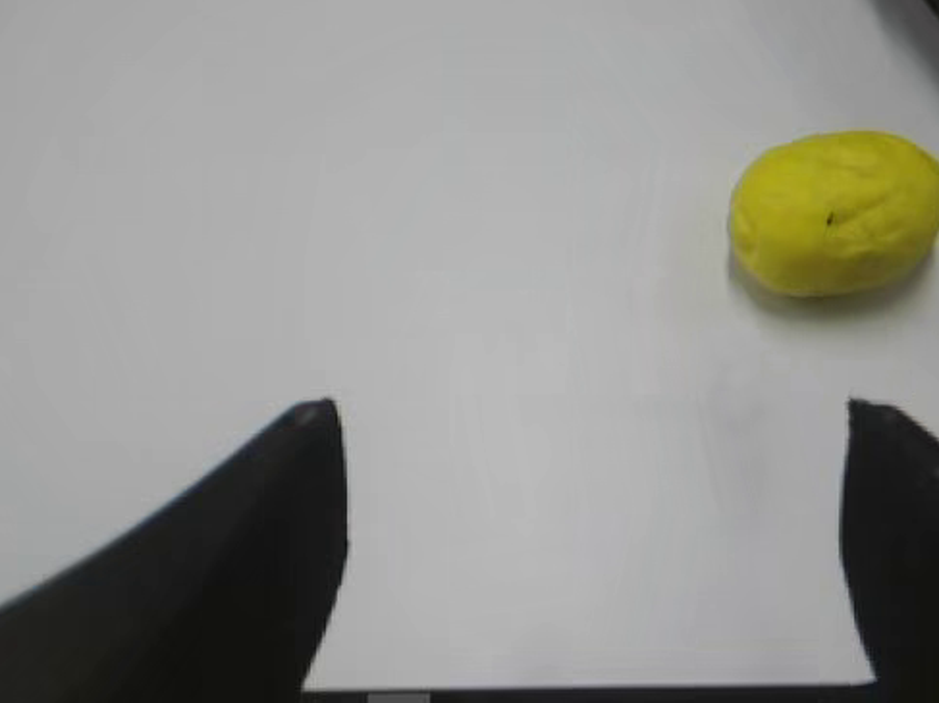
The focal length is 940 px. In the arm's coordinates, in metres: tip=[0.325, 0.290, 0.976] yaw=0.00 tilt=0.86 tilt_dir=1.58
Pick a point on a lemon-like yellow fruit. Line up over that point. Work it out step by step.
Lemon-like yellow fruit: at (837, 212)
Where the gripper would land: (587, 639)
Error right in the picture ≈ 0.088 m
Error up in the picture ≈ 0.135 m
Picture right, in the arm's axes = (cos(yaw), sin(yaw)) = (cos(0.00), sin(0.00)) = (1.000, 0.000)
Picture up, in the arm's axes = (-sin(yaw), cos(yaw)) = (0.000, 1.000)
Move = error right · picture right + error up · picture up = 0.088 · (1.000, 0.000) + 0.135 · (0.000, 1.000) = (0.088, 0.135) m
New position = tip + move = (0.325, 0.290) + (0.088, 0.135) = (0.413, 0.425) m
Distance to move = √(0.088² + 0.135²) = 0.161 m
Lined up to begin with (within 0.02 m)? 0.161 ≥ 0.02, so no
